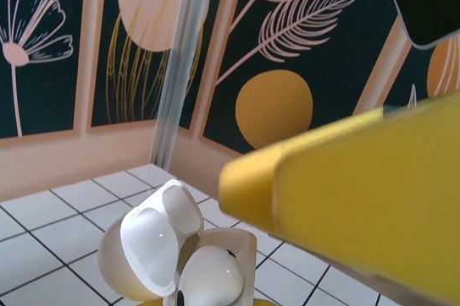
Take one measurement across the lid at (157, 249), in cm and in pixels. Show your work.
Real span: about 2.0 cm
Opposite edges: (129, 212), (176, 274)
Span in the image = sqrt((176 - 129)^2 + (274 - 212)^2) = 78 px
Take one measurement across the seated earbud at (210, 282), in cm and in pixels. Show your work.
Real span: about 1.4 cm
Opposite edges: (181, 274), (240, 291)
Span in the image = sqrt((240 - 181)^2 + (291 - 274)^2) = 61 px
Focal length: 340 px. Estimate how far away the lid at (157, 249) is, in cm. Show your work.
Distance from the camera = focal length * real span / span in the image = 340 * 2.0 / 78 = 8.7 cm
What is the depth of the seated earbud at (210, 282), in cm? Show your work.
Distance from the camera = focal length * real span / span in the image = 340 * 1.4 / 61 = 7.8 cm
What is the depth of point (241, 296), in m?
0.08
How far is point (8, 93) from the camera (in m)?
0.53
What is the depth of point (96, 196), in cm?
67.8
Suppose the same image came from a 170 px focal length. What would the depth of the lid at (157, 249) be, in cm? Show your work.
Distance from the camera = focal length * real span / span in the image = 170 * 2.0 / 78 = 4.4 cm
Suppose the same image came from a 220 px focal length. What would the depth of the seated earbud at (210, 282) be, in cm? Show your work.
Distance from the camera = focal length * real span / span in the image = 220 * 1.4 / 61 = 5.0 cm
